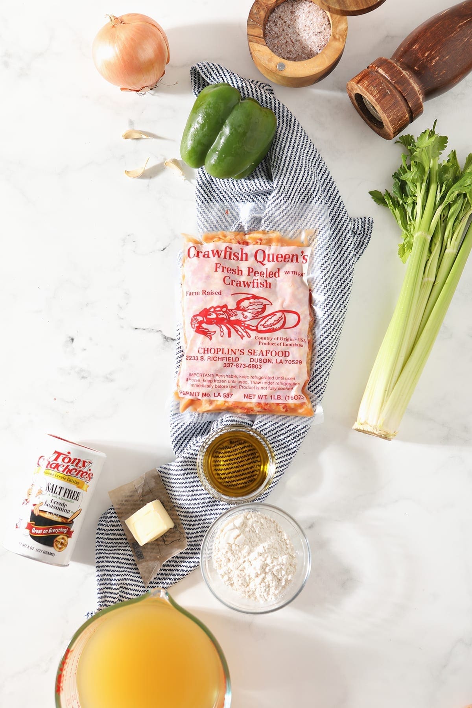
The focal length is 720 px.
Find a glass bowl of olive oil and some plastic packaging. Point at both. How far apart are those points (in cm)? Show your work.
Glass bowl of olive oil: pixel (236, 463), depth ≈ 77.7 cm
Plastic packaging: pixel (250, 316), depth ≈ 77.6 cm
Offset in the image plane ≈ 15.9 cm
Depth offset = 77.7 − 77.6 = 0.1 cm
Straight-line distance = √(offset in the image plane² + depth offset²) = √(15.9² + 0.1²) = 15.9 cm
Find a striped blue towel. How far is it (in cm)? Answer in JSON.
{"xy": [334, 279], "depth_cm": 78.6}
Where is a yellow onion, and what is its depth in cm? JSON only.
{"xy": [131, 52], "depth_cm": 75.9}
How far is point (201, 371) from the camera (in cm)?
77.5
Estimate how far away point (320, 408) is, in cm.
78.6
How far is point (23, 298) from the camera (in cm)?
81.3
